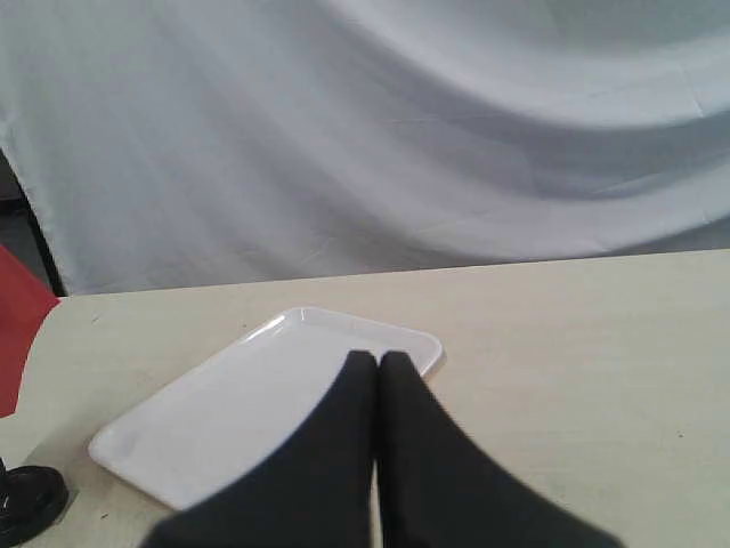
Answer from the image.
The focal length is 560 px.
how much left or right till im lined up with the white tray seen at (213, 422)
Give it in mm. 122 mm to the left
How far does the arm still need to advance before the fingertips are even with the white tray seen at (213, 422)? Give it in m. 0.289 m
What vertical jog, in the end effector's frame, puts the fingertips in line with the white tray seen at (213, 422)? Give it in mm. 222 mm down
